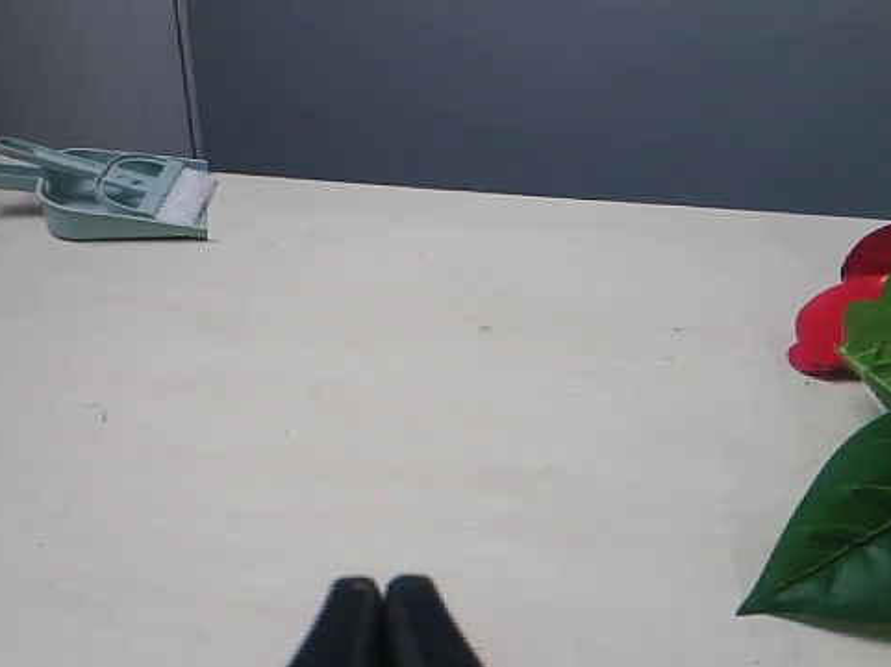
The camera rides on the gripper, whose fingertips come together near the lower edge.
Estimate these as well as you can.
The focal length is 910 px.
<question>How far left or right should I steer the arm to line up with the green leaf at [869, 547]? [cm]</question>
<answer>17.8 cm right</answer>
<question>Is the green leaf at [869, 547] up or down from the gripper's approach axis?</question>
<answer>down</answer>
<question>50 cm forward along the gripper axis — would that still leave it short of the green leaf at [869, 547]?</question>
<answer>no</answer>
